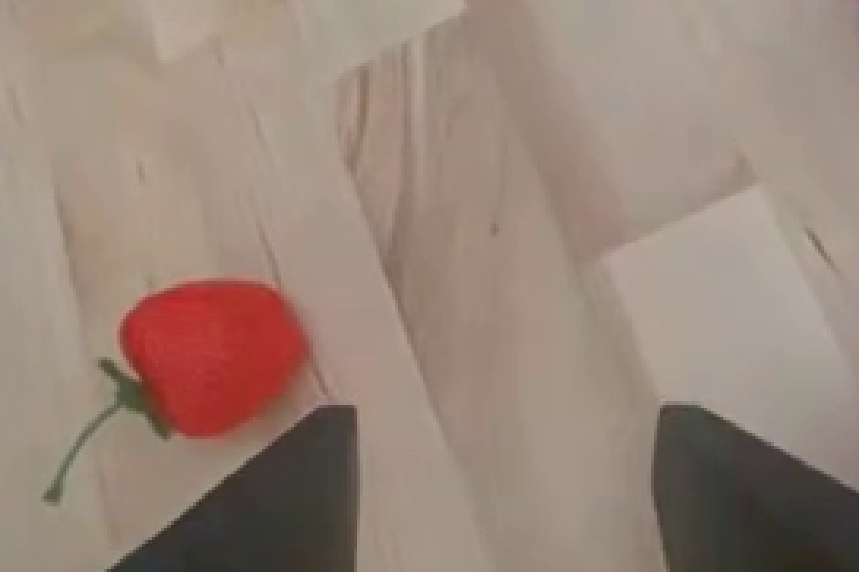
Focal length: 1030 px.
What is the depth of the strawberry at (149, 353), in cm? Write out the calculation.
True size ~ 3.2 cm
Opposite edges: (132, 311), (180, 431)
Size in pixels = sqrt((180 - 132)**2 + (431 - 311)**2) = 129 px
Depth = focal length * true size / size in pixels = 1030 * 3.2 / 129 = 25.6 cm
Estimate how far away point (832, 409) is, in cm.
22.0
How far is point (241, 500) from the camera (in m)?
0.080
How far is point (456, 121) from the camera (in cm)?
27.1
